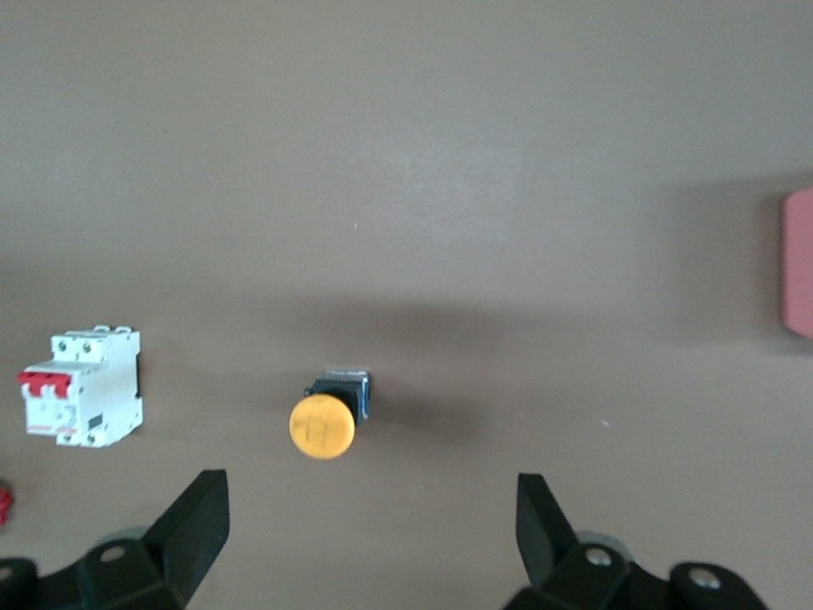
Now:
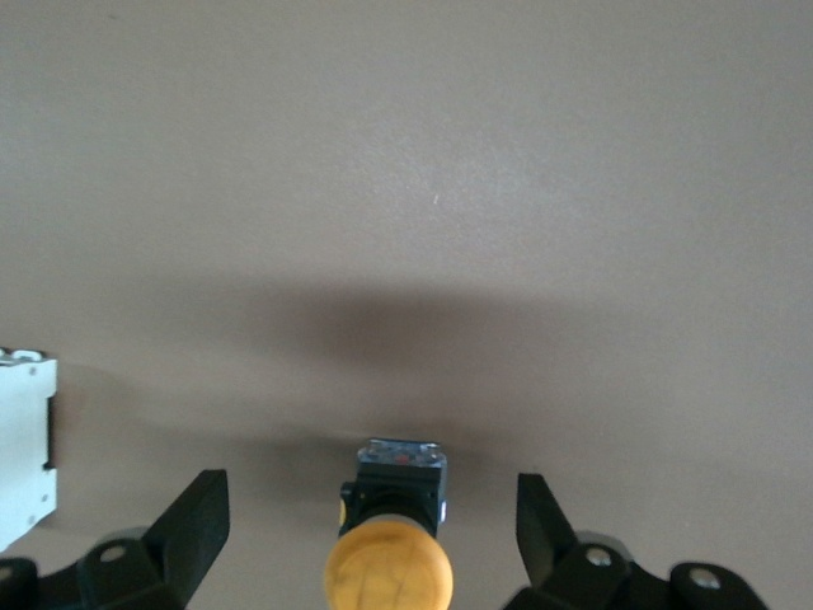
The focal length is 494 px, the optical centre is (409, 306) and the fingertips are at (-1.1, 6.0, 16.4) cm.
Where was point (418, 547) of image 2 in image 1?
[334, 406]
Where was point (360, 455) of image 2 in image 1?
[317, 377]
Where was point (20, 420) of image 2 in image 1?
[123, 366]
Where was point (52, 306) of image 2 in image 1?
[136, 300]
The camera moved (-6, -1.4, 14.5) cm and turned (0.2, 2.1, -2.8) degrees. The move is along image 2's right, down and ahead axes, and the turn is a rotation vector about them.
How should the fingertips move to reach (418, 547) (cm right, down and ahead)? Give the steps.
In image 1: (334, 406)
Lens distortion: small
With the camera's turn undone = (334, 406) rotated by (-0.2, -2.1, 2.8) degrees = (310, 404)
Shift in y = 404 - 547 = -143 px
Pixels from centre = 404 - 306 = 98 px
Depth = (focal length * move down - pixels from centre * move ahead) / shift = (494 * (-1.4) - 98 * 14.5) / (-143) = (-691.6 - 1421) / (-143) = -2112.6 / (-143) = 14.8 cm
Right of the camera = (x - centre x) * depth / focal length = (418 - 409) * 14.8 / 494 = 0.3 cm
Down from the camera = (y - centre y) * depth / focal length = (547 - 306) * 14.8 / 494 = 7.2 cm
Offset = (right, down, depth) - fingertips = (0.3, 7.2, 14.8) - (-1.1, 6.0, 16.4) = (1.4, 1.2, -1.6) cm
Would closing now pinch that exact spot? maybe
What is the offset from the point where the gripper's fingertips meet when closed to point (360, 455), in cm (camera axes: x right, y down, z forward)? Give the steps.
In image 1: (317, 377)
Lens distortion: small
With the camera's turn undone = (317, 377) rotated by (-0.2, -2.1, 2.8) degrees = (295, 374)
Shift in y = 374 - 455 = -81 px
Pixels from centre = 374 - 306 = 68 px
Depth = (focal length * move down - pixels from centre * move ahead) / shift = (494 * (-1.4) - 68 * 14.5) / (-81) = (-691.6 - 986) / (-81) = -1677.6 / (-81) = 20.7 cm
Right of the camera = (x - centre x) * depth / focal length = (360 - 409) * 20.7 / 494 = -2.1 cm
Down from the camera = (y - centre y) * depth / focal length = (455 - 306) * 20.7 / 494 = 6.2 cm
Offset = (right, down, depth) - fingertips = (-2.1, 6.2, 20.7) - (-1.1, 6.0, 16.4) = (-1.0, 0.2, 4.3) cm
Would closing now pinch that exact spot? no
